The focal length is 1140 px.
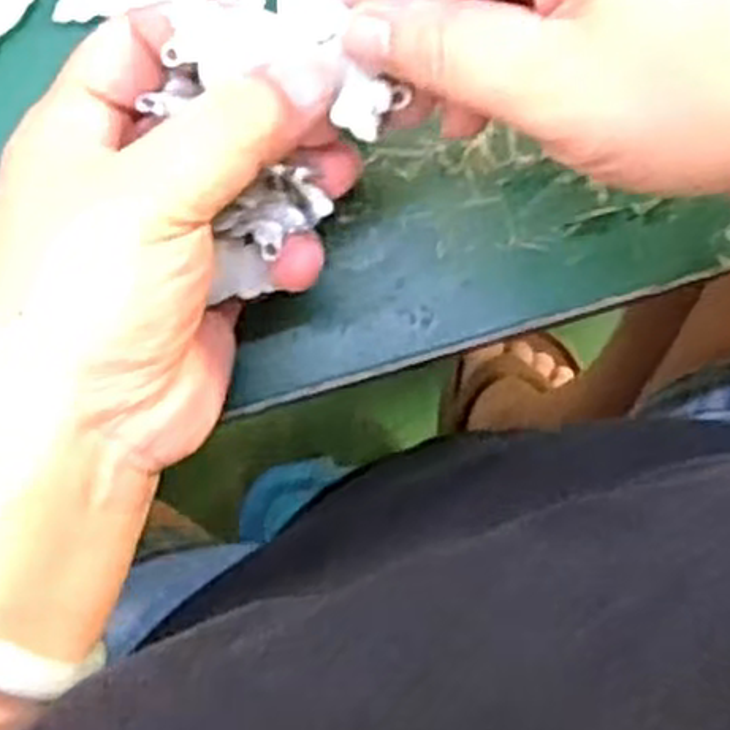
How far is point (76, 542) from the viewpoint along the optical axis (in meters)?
0.25

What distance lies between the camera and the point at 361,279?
1.047 feet

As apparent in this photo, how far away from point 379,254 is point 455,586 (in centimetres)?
12.3

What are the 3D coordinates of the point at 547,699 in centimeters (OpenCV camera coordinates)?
(2.8, 5.3, 18.7)

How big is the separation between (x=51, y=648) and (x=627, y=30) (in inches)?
6.98

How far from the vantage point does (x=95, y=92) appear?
0.868 feet

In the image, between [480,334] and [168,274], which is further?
[480,334]

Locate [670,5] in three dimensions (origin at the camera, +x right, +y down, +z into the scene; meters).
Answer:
(0.054, -0.064, 0.208)

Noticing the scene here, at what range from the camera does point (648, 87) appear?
21.3cm

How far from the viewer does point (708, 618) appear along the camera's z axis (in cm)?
19.1

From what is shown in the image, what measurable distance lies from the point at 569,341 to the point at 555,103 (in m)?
0.65

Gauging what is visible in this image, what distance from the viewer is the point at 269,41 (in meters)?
0.26

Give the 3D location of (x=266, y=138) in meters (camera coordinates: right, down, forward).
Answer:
(-0.022, -0.050, 0.246)

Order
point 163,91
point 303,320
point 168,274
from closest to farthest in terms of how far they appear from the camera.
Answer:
1. point 168,274
2. point 163,91
3. point 303,320

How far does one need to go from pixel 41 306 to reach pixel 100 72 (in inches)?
2.53

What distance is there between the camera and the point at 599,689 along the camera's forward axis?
186 millimetres

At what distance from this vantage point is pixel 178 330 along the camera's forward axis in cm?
24.5

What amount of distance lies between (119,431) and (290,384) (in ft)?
0.24

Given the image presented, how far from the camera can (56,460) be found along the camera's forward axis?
0.796ft

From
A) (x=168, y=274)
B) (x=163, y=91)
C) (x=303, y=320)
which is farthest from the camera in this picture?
(x=303, y=320)

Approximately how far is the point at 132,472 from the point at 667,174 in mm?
131
